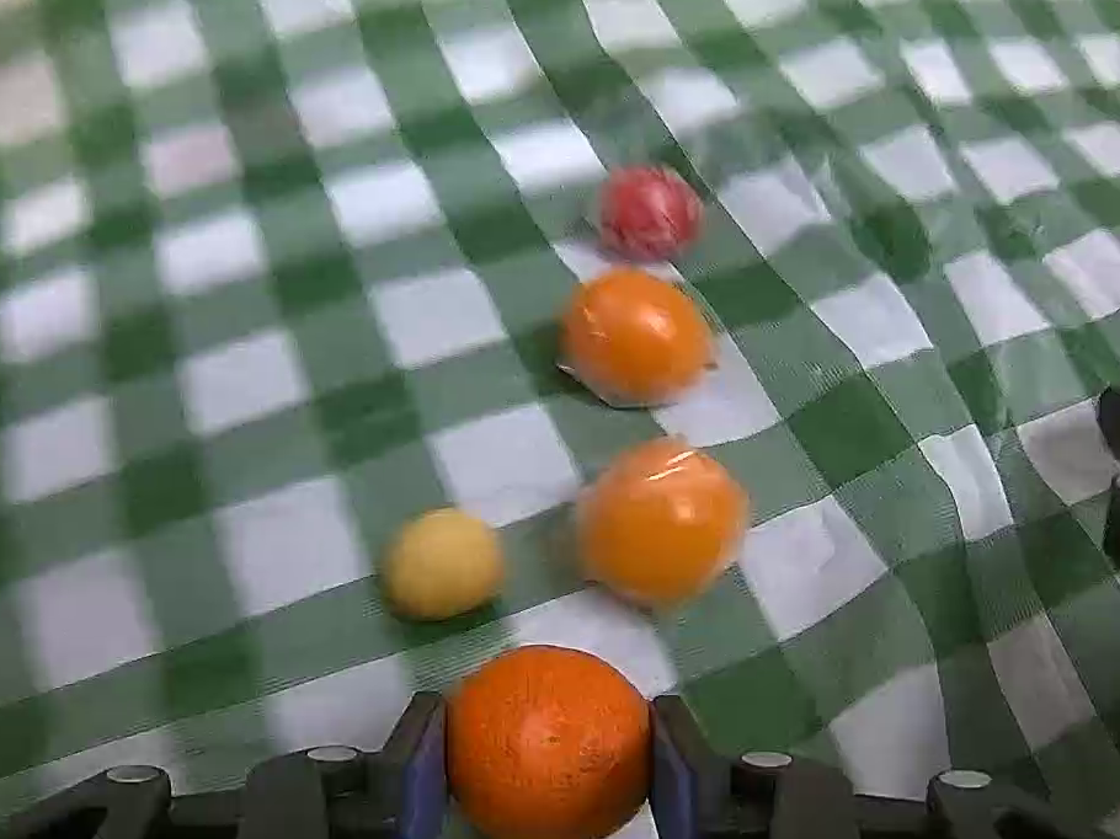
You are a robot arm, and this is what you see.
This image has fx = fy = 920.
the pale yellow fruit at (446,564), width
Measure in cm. 3.0
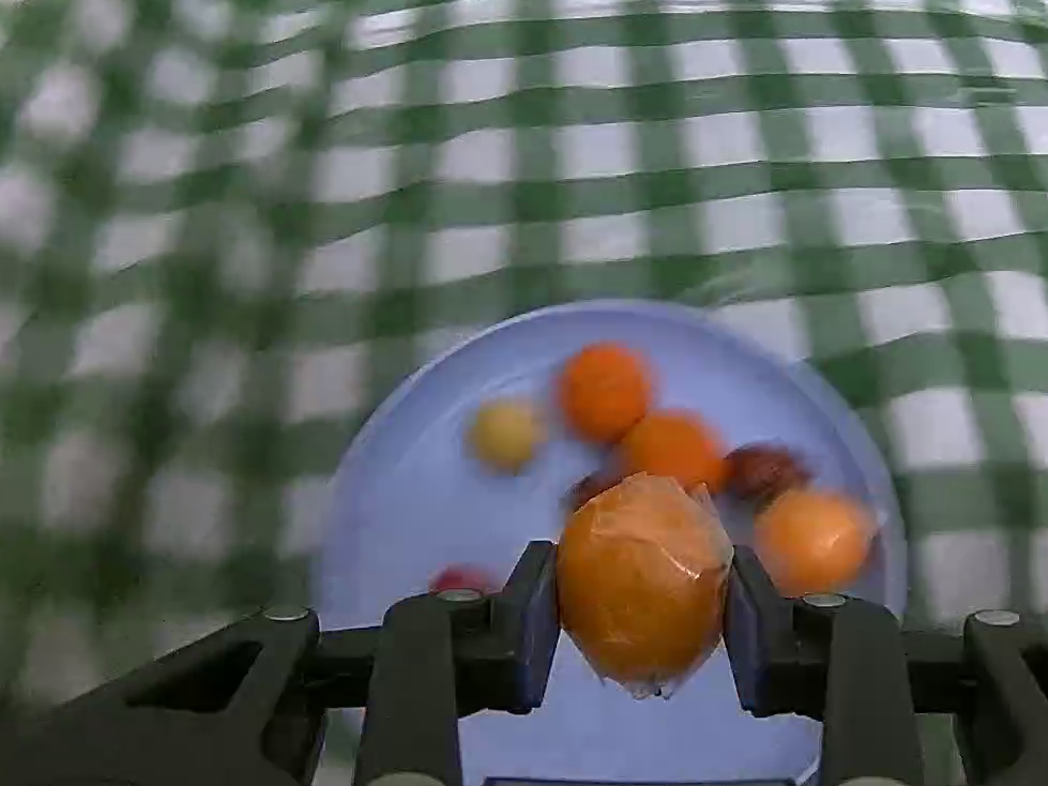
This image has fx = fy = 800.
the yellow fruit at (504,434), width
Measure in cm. 2.6
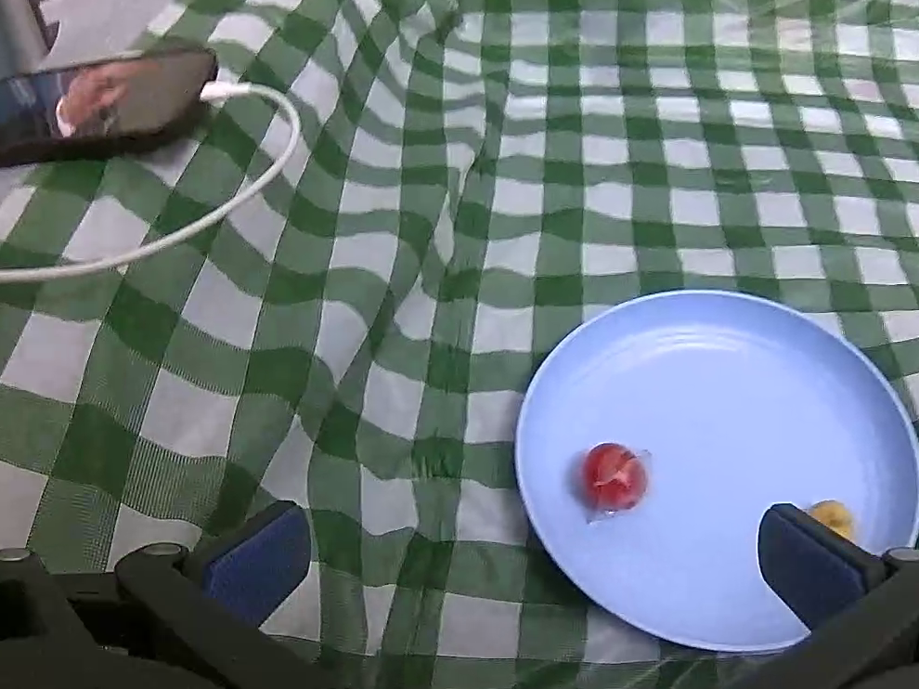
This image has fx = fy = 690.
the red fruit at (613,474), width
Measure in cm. 3.0
